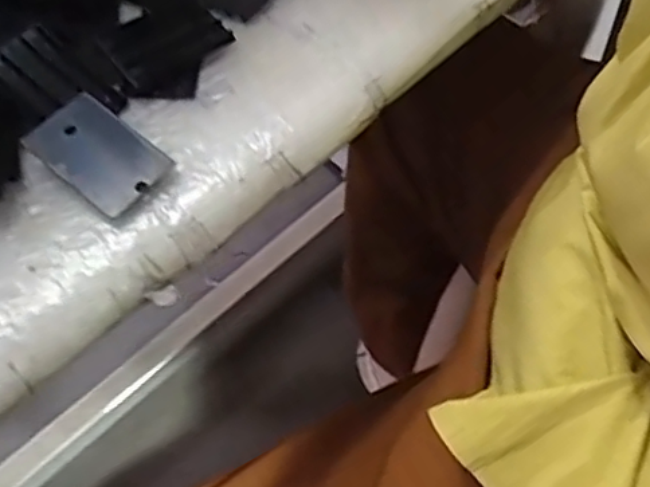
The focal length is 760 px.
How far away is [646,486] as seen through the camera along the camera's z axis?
0.323m

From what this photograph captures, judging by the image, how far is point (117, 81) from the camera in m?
0.350

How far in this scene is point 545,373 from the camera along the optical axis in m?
0.357

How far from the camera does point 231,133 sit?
33.9 cm

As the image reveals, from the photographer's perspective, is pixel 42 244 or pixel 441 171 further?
pixel 441 171

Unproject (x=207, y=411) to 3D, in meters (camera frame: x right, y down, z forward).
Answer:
(-0.160, 0.226, 1.072)

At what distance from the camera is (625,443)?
32.9 centimetres

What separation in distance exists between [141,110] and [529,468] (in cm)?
23.7

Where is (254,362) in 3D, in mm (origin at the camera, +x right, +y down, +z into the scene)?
(-98, 165, 1089)

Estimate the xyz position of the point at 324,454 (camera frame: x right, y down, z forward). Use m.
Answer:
(0.000, 0.135, 0.508)

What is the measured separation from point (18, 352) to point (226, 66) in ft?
0.510

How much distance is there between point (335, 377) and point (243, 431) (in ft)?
0.484

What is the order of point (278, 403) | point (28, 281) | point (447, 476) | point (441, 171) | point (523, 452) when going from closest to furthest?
point (28, 281)
point (523, 452)
point (447, 476)
point (441, 171)
point (278, 403)

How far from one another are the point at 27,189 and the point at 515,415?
233 mm

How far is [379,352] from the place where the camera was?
77.5 centimetres

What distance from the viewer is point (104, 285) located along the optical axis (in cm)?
31.0

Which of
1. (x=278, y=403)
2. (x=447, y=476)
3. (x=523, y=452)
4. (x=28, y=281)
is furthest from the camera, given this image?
(x=278, y=403)

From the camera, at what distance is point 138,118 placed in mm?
347

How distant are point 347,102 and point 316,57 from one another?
1.25 inches

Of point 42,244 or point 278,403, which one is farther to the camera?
point 278,403

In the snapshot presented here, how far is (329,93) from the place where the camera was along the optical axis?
0.352 metres

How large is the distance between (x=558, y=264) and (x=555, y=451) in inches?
3.36
